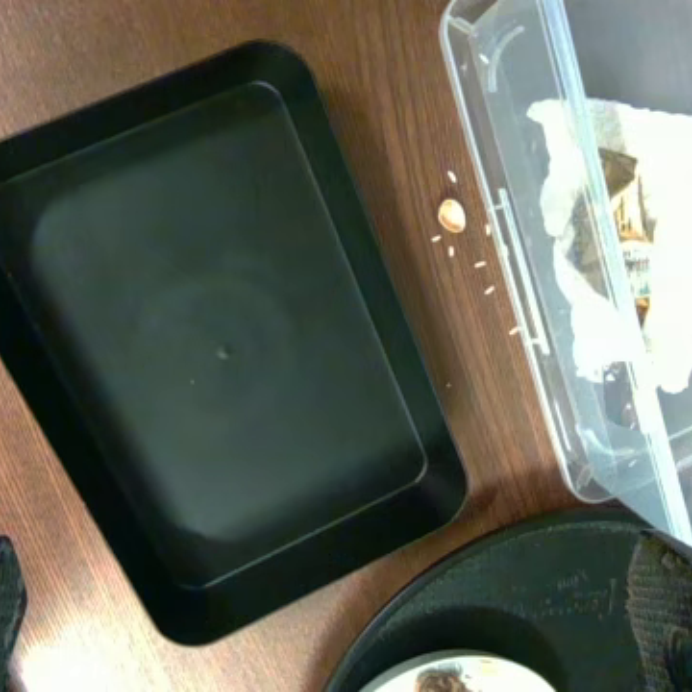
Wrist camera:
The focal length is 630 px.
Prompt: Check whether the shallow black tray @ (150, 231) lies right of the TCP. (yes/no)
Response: No

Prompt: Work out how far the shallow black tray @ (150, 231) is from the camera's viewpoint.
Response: 13.0 inches

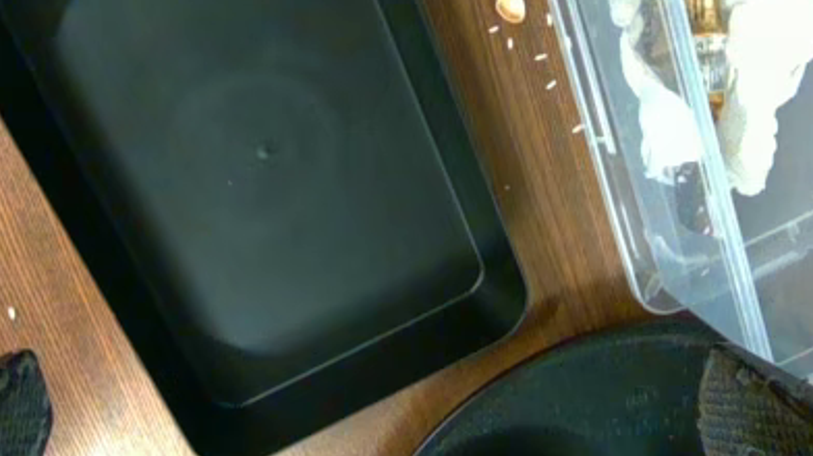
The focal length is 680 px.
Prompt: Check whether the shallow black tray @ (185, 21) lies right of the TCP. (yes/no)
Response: No

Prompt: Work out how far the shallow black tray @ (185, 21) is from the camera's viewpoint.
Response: 12.9 inches

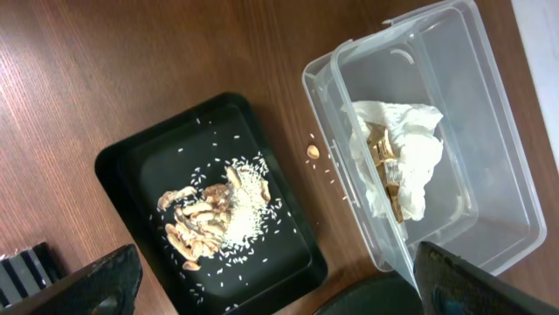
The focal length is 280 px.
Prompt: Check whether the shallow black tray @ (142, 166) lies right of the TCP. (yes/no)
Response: No

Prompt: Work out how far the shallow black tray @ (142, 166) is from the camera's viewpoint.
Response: 13.9 inches

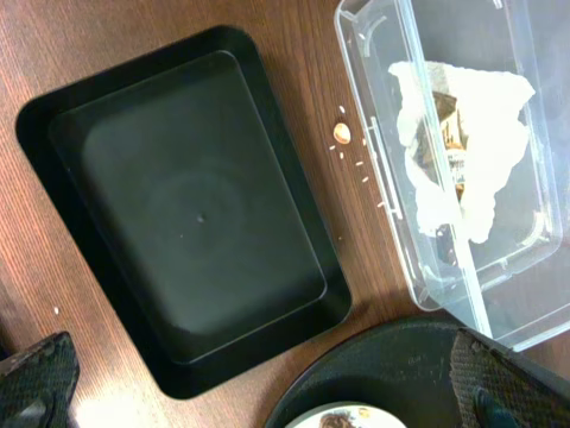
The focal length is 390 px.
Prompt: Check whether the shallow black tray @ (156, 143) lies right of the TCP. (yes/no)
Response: No

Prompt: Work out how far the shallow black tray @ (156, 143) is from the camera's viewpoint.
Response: 12.9 inches

